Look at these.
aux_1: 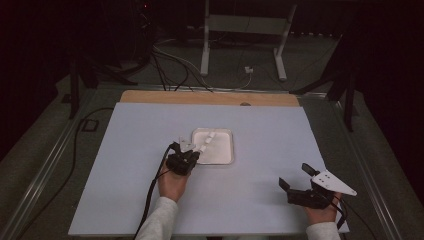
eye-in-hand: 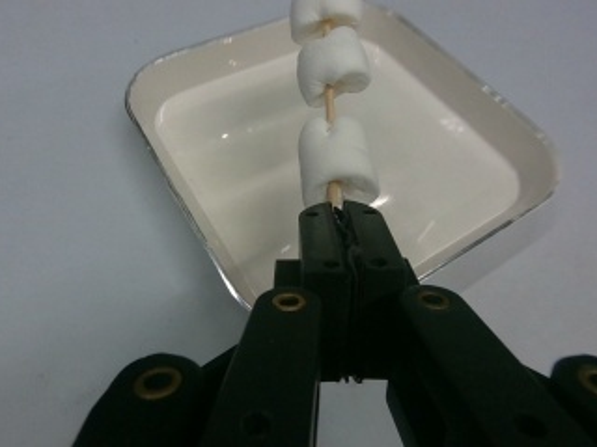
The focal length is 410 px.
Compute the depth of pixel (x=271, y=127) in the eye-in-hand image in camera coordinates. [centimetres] About 19.5 cm.
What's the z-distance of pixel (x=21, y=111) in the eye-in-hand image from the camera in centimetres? About 19.4 cm.
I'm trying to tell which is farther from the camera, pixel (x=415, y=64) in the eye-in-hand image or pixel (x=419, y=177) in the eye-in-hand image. Pixel (x=415, y=64) in the eye-in-hand image.
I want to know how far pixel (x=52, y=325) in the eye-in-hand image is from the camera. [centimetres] About 14.2 cm.
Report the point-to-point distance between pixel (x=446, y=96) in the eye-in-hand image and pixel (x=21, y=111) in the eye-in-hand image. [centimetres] About 21.0 cm.
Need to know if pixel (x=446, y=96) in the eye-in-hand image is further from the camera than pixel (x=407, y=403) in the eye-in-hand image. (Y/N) Y.
